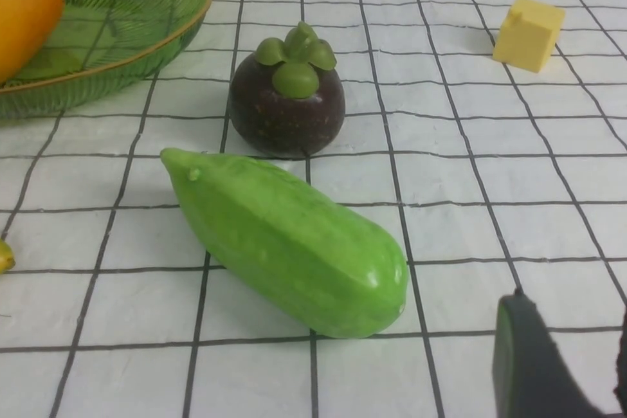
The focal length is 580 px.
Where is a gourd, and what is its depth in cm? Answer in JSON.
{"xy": [289, 244], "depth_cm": 22.6}
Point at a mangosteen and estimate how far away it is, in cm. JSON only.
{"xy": [286, 100], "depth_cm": 30.5}
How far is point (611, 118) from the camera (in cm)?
38.6
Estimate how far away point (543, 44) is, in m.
0.406
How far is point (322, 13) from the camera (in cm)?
47.1
